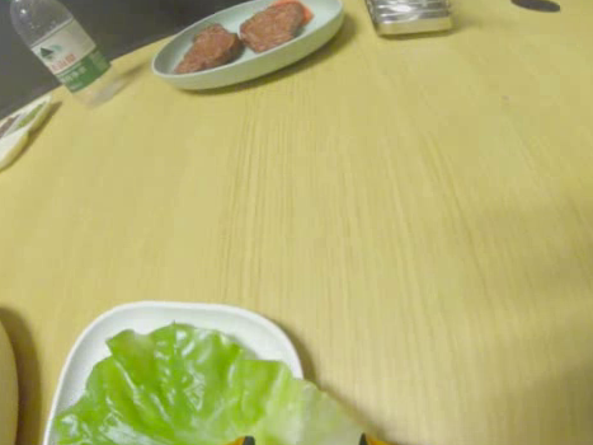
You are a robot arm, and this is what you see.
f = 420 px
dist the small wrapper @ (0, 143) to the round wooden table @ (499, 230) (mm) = 654
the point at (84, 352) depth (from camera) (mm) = 209
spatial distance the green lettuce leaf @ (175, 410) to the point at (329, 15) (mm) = 443
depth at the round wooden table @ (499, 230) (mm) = 196
